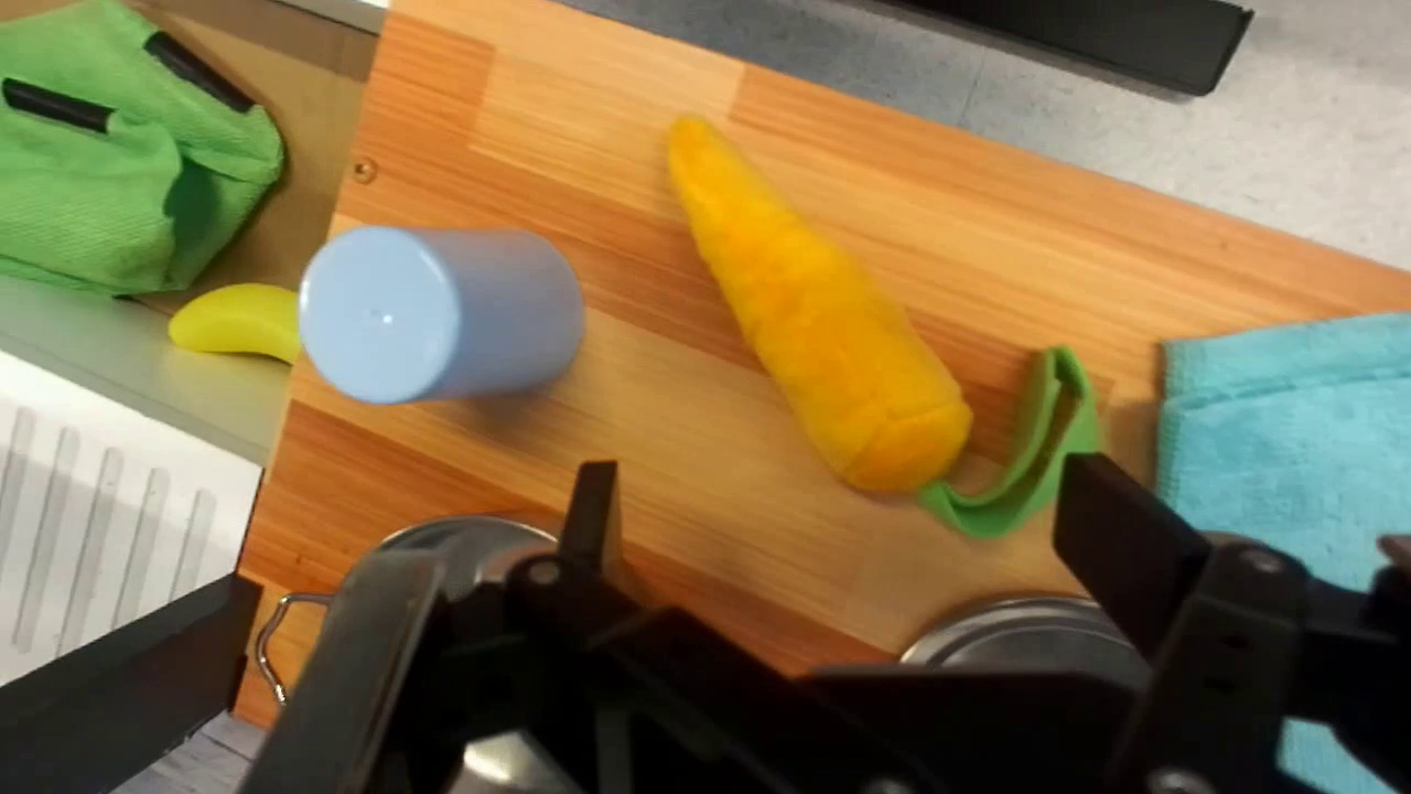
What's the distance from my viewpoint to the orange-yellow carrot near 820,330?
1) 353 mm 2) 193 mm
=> 2) 193 mm
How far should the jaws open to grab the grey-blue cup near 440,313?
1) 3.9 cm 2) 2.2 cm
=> 1) 3.9 cm
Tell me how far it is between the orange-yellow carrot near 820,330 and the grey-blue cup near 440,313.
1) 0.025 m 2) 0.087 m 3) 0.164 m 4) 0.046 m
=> 2) 0.087 m
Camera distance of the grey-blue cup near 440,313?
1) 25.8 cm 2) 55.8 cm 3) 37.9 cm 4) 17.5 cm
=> 4) 17.5 cm
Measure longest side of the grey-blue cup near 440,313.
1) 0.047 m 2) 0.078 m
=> 2) 0.078 m
